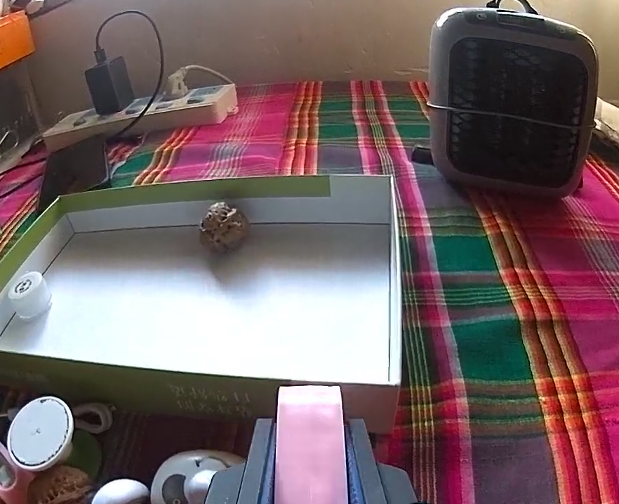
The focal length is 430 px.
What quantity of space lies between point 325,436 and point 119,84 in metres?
0.511

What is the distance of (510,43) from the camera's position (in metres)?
0.232

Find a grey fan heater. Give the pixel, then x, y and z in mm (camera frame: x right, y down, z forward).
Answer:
(512,106), at (133, -101, 254)

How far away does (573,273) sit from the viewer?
0.753 ft

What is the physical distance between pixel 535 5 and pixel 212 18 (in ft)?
1.456

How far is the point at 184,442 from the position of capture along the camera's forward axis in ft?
0.536

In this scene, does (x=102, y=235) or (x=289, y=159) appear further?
(x=289, y=159)

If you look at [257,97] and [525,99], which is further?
[257,97]

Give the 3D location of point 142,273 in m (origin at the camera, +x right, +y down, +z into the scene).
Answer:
(-0.104, 0.011, 0.255)

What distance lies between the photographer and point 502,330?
19.6 cm

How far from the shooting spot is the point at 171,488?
12.9cm

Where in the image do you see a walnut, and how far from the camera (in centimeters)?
(63, 496), 12.4 centimeters

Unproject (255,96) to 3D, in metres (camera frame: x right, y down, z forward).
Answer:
(-0.068, -0.200, 0.525)

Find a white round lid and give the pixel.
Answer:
[40,434]

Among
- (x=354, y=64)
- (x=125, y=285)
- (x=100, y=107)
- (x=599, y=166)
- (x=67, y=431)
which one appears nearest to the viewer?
(x=67, y=431)

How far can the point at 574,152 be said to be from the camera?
0.255m

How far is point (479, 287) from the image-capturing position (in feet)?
0.733

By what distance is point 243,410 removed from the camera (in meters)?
0.160

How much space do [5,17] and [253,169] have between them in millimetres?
487

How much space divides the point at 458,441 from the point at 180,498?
0.359 ft
